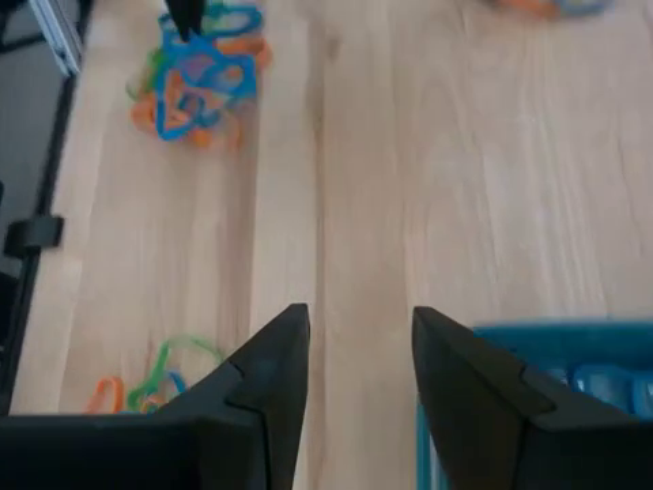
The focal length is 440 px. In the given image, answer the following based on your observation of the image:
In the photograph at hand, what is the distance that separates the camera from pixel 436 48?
28.0cm

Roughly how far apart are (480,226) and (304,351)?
6.91 inches

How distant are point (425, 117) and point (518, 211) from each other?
0.264ft

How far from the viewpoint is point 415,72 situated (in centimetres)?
27.9

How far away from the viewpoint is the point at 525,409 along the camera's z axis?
0.061m

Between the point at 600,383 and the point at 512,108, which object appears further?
the point at 512,108

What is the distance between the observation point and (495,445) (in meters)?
0.066

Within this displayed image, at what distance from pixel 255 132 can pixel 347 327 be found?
0.495 ft

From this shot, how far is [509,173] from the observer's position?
0.790 feet

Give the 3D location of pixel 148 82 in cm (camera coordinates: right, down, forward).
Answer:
(-14.0, -12.8, 34.4)

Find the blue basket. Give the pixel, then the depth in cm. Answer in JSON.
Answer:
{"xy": [593, 374], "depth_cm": 19.4}

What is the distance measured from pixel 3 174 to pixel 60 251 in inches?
67.27

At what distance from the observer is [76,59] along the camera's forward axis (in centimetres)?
39.0

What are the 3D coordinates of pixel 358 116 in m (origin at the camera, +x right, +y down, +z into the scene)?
(0.020, -0.082, 0.283)

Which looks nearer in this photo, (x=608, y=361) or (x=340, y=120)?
(x=608, y=361)

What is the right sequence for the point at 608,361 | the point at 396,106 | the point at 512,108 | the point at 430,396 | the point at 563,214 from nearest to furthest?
the point at 430,396
the point at 608,361
the point at 563,214
the point at 512,108
the point at 396,106

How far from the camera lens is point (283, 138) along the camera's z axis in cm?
29.6

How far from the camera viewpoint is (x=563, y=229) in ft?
0.733
